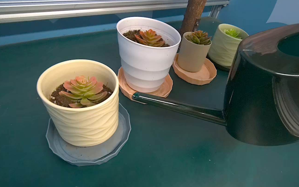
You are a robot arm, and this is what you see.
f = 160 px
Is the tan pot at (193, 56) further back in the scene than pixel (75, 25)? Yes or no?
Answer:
no
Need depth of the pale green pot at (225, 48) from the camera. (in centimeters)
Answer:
Roughly 48.1 cm.
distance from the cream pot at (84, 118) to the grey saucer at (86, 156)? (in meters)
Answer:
About 0.076 m.
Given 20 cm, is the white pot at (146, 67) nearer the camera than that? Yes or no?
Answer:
no
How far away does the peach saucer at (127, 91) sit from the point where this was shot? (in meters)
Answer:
About 0.360 m.
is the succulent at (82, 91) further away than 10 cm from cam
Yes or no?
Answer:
yes
